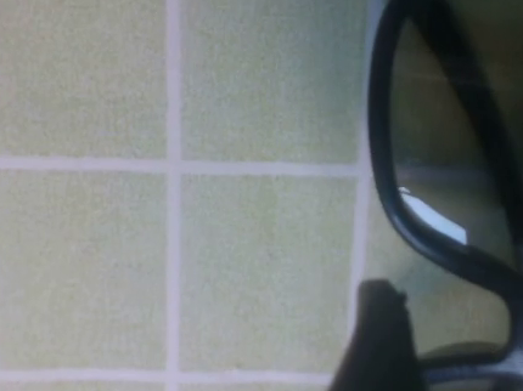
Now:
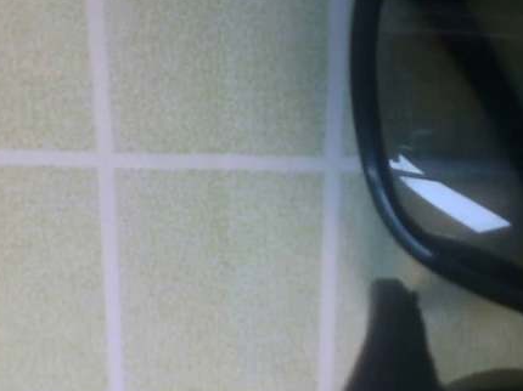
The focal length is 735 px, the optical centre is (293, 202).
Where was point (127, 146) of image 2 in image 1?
[192, 155]
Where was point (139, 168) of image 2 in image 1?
[202, 173]
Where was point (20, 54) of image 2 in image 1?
[107, 77]
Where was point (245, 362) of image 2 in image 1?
[283, 339]
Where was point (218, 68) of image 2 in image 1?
[271, 91]
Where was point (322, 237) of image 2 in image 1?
[352, 232]
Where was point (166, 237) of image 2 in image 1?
[221, 232]
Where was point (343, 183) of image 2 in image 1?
[370, 188]
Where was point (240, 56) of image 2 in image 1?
[290, 82]
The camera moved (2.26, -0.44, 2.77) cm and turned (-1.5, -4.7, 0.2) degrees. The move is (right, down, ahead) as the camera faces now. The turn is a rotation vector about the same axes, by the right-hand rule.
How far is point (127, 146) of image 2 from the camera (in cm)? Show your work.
Same point in image 1: (192, 155)
Lens distortion: small
Without the rotation = (192, 155) rotated by (1.5, 4.7, -0.2) degrees = (253, 136)
Shift in x = 253 - 127 = 126 px
Pixels from centre = 253 - 293 = -40 px
Depth = (focal length * move right - pixels from centre * move ahead) / shift = (735 * 2.26 - (-40) * 2.77) / 126 = (1661.1 - (-110.8)) / 126 = 1771.9 / 126 = 14.1 cm
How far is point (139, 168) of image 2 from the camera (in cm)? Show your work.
Same point in image 1: (202, 173)
Lens distortion: small
Without the rotation = (202, 173) rotated by (1.5, 4.7, -0.2) degrees = (263, 154)
Shift in x = 263 - 139 = 124 px
Pixels from centre = 263 - 293 = -30 px
Depth = (focal length * move right - pixels from centre * move ahead) / shift = (735 * 2.26 - (-30) * 2.77) / 124 = (1661.1 - (-83.1)) / 124 = 1744.2 / 124 = 14.1 cm
